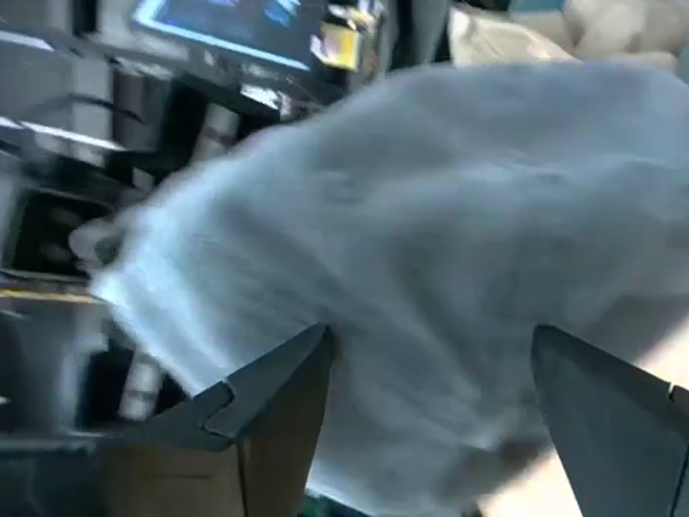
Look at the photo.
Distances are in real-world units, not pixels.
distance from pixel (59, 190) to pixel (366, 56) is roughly 1.136 m
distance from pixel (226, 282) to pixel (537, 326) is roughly 0.072 m
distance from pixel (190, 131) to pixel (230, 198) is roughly 0.164 m
